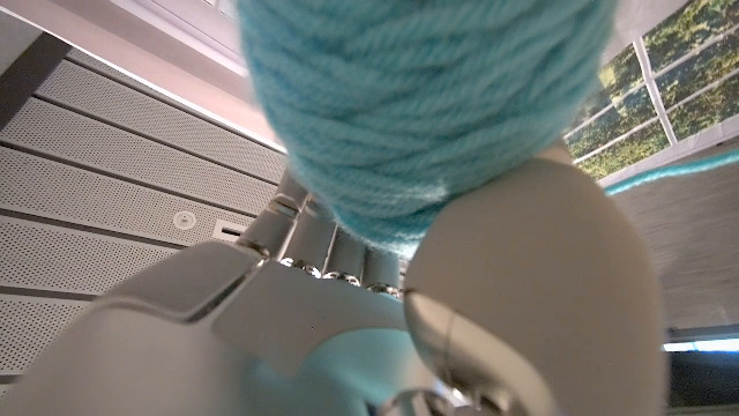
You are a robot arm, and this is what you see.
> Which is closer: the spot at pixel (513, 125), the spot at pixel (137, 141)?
spot at pixel (513, 125)
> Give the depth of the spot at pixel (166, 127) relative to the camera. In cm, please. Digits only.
113.9
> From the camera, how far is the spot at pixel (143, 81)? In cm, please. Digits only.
50.2
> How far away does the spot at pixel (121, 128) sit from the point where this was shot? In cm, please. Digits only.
102.7
